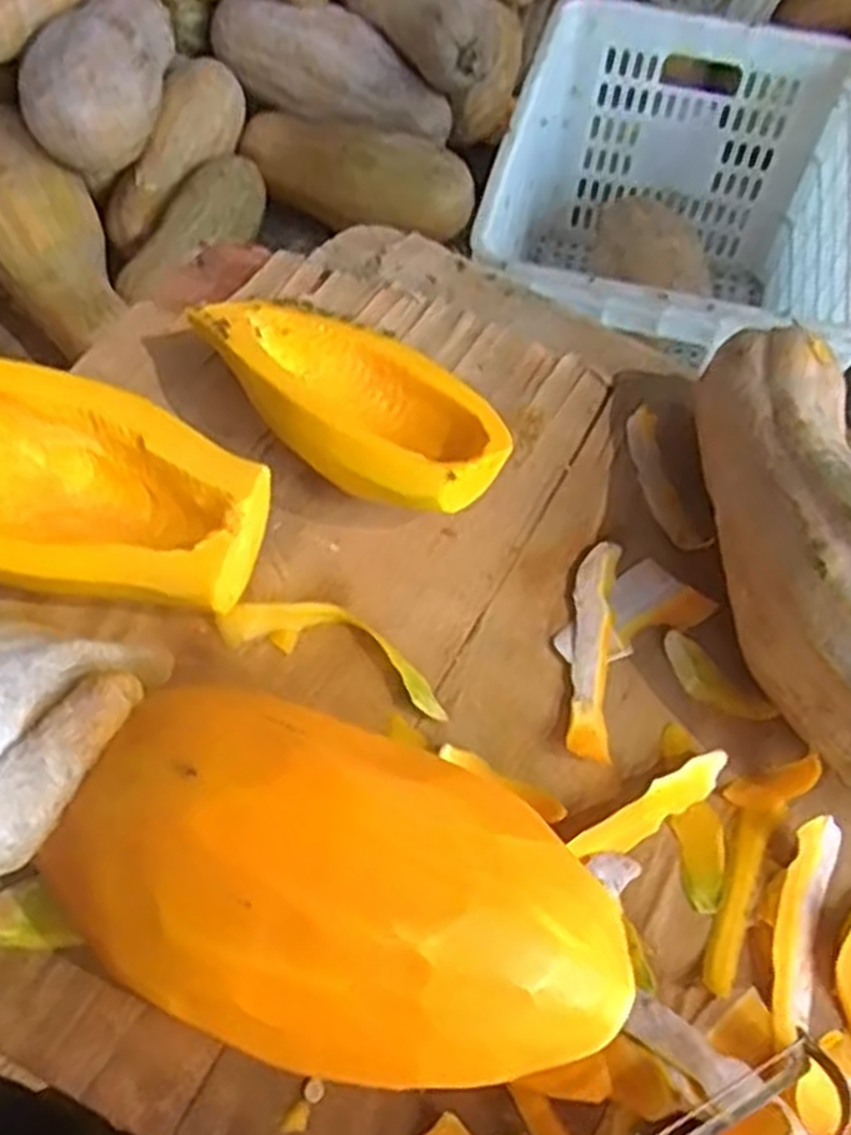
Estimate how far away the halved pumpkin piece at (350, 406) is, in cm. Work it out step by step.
Edges: (203, 305), (486, 493)
Real size ~ 21.2 cm
Size in pixels = sqrt((486 - 203)**2 + (493 - 305)**2) = 340 px
Focal length ~ 960 px
Depth = focal length * real size / size in pixels = 960 * 21.2 / 340 = 59.9 cm
